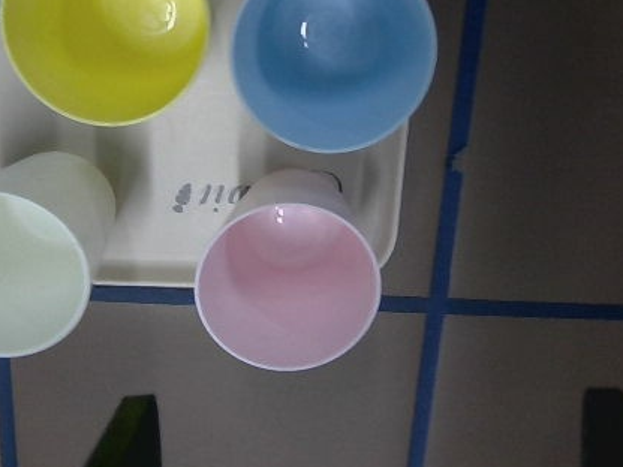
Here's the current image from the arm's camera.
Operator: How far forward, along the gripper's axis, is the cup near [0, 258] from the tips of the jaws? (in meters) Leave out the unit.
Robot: 0.174
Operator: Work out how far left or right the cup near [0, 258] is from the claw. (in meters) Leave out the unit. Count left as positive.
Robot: 0.165
